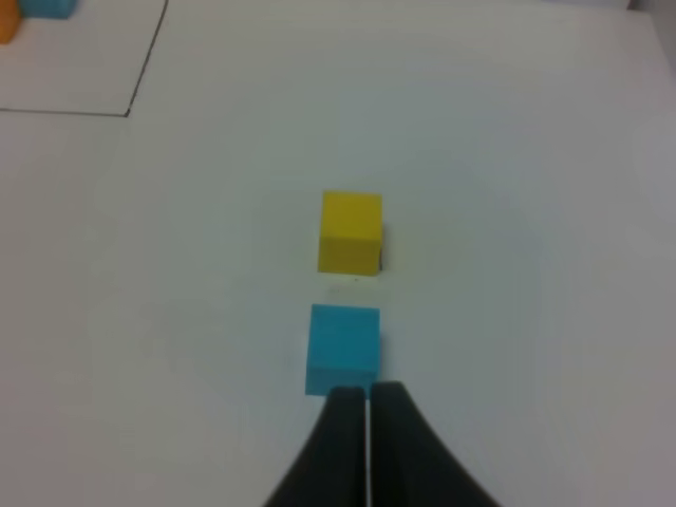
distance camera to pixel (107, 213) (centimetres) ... 45
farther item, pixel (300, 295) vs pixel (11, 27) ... pixel (11, 27)
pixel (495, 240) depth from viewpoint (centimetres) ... 46
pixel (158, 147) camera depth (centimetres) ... 50
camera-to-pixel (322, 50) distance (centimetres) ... 59
